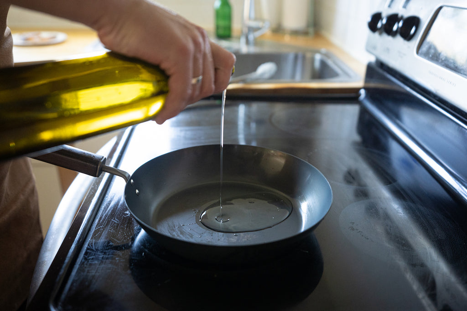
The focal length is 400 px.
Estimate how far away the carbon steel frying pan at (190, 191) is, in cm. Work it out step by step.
Endpoints: (44, 161), (309, 163)
True size: about 35.7 cm
Size in pixels = sqrt((309 - 44)^2 + (163 - 161)^2) = 265 px
Depth = focal length * true size / size in pixels = 400 * 35.7 / 265 = 53.9 cm
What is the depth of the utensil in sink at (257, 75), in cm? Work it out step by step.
Endpoints: (230, 83), (275, 62)
True size: about 16.6 cm
Size in pixels = sqrt((275 - 230)^2 + (83 - 62)^2) = 50 px
Depth = focal length * true size / size in pixels = 400 * 16.6 / 50 = 132.8 cm
